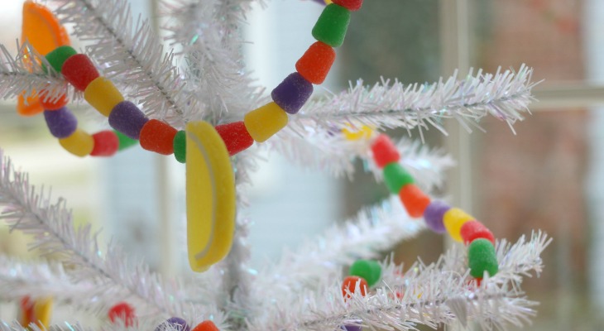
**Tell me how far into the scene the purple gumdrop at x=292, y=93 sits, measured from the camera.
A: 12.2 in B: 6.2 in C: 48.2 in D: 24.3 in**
A

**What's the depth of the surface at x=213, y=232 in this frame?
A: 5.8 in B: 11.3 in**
B

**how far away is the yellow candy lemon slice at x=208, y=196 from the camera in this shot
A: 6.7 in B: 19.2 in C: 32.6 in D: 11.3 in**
D

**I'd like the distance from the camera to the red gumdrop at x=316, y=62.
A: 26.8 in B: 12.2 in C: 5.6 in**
B

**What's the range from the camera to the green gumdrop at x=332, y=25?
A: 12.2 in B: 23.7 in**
A

